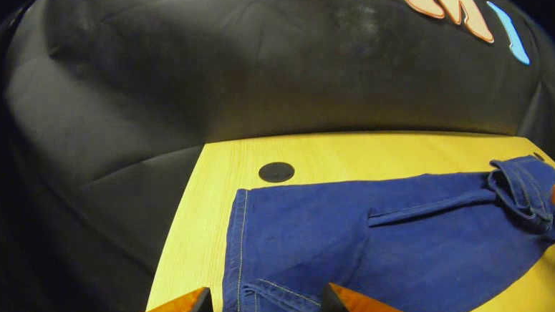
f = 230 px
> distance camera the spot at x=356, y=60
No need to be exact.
35 centimeters.
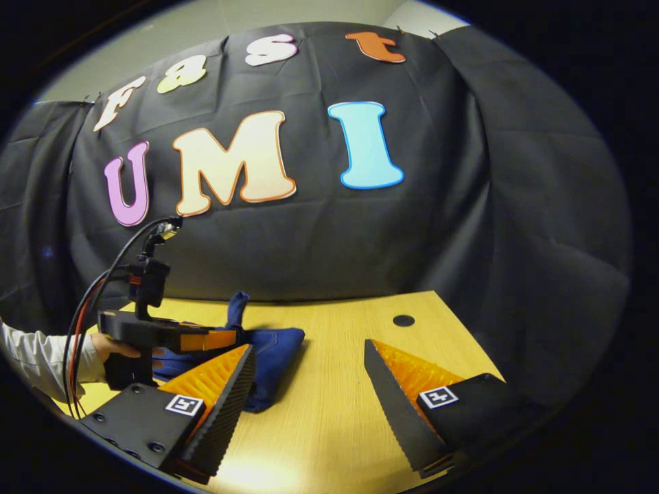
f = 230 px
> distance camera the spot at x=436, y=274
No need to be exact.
61 centimeters.
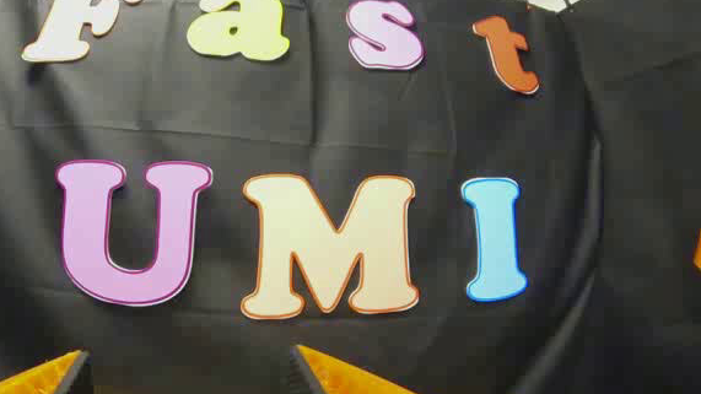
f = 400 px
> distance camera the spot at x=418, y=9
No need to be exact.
61 centimeters.
